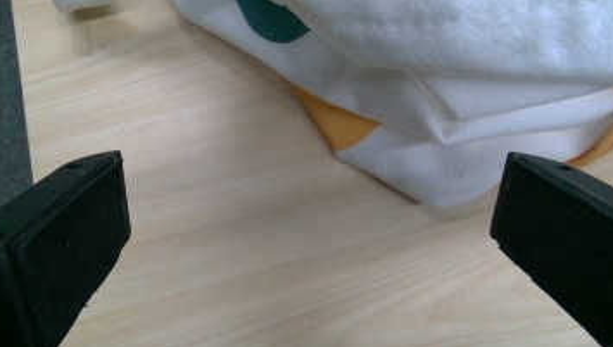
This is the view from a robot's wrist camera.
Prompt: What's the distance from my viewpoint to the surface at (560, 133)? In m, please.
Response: Its depth is about 0.139 meters.

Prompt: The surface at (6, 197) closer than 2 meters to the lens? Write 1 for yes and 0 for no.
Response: 1

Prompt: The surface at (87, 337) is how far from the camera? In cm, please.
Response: Depth: 15.1 centimeters.

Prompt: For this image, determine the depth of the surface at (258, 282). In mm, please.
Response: The surface at (258, 282) sits about 160 millimeters away.

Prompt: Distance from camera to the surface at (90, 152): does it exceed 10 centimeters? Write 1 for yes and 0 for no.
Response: 1

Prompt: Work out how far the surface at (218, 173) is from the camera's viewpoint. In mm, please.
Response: 169 millimeters.

